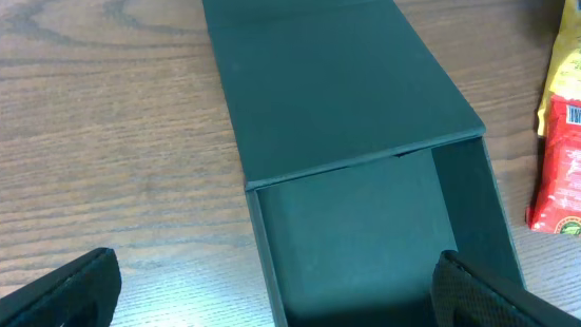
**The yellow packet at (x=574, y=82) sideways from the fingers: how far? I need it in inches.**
Approximately 12.3 in right.

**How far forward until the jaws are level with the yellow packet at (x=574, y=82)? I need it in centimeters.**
It's 27.5 cm.

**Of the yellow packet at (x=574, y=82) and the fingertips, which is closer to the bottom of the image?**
The fingertips are closer to the bottom edge than the yellow packet at (x=574, y=82).

